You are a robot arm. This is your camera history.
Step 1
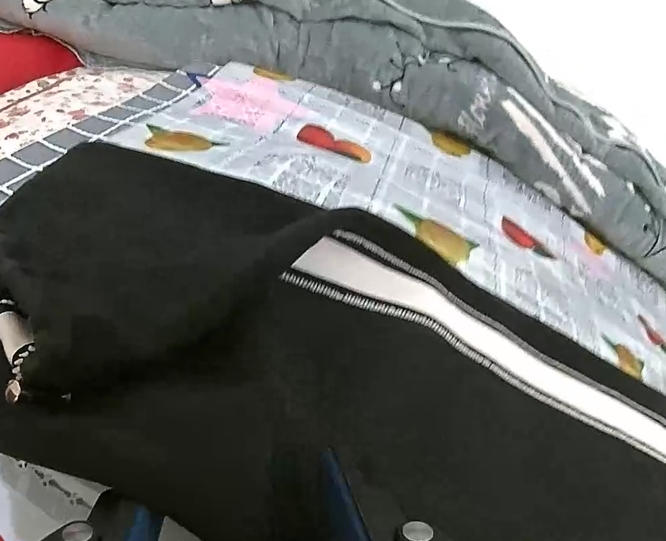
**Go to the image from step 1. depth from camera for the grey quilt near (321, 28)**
Approx. 527 mm

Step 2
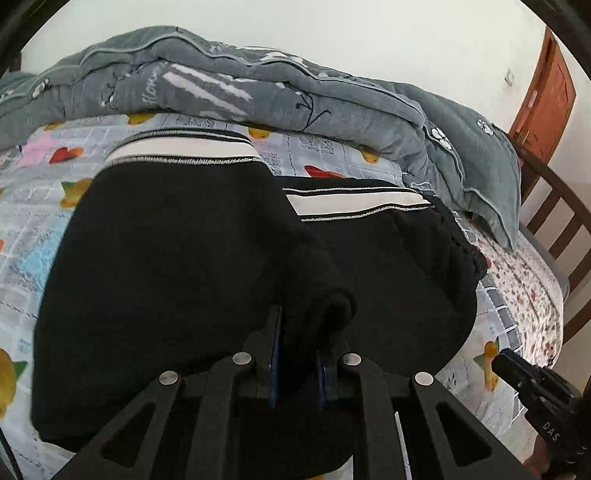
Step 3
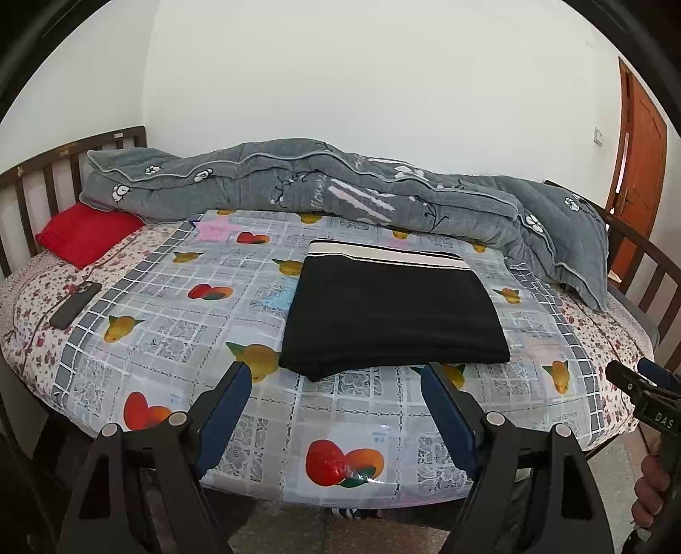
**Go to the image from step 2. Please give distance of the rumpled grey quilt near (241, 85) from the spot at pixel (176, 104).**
Approx. 126 mm

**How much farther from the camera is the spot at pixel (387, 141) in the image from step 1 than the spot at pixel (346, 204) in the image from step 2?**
199 mm

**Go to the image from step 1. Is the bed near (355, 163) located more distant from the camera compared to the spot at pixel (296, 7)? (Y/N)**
N

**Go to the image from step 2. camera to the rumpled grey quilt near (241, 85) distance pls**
Approx. 357 mm

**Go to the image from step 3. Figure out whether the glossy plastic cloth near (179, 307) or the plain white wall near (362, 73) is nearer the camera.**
The glossy plastic cloth

